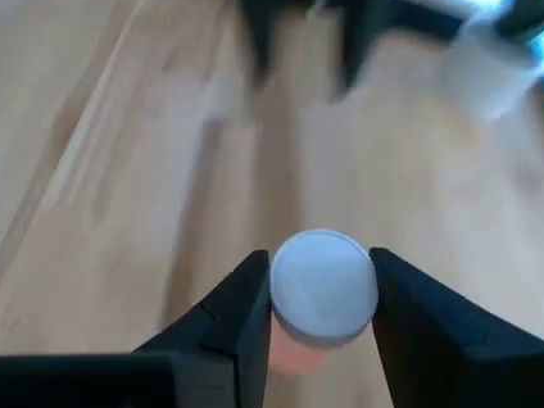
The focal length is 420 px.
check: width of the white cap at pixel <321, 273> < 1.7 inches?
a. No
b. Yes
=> b
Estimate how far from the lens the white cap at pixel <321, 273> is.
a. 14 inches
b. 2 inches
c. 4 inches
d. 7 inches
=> c
